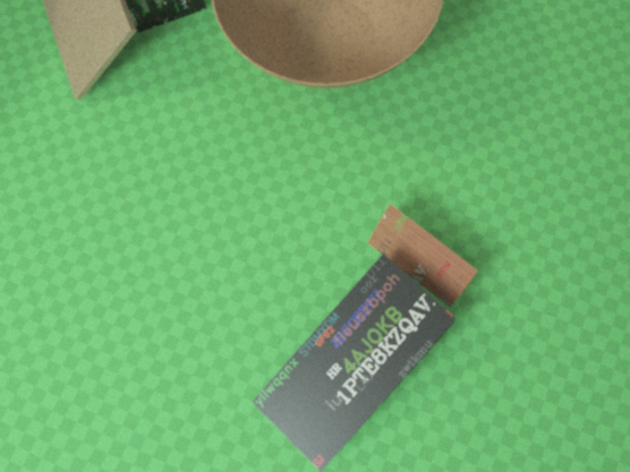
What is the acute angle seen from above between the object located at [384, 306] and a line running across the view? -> 46°
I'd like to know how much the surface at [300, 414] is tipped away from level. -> 14°
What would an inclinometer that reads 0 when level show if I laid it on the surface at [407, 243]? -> 54°
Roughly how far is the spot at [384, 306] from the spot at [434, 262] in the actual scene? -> 64 millimetres
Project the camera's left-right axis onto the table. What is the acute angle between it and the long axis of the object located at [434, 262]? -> 41°
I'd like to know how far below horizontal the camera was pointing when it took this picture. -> 72°
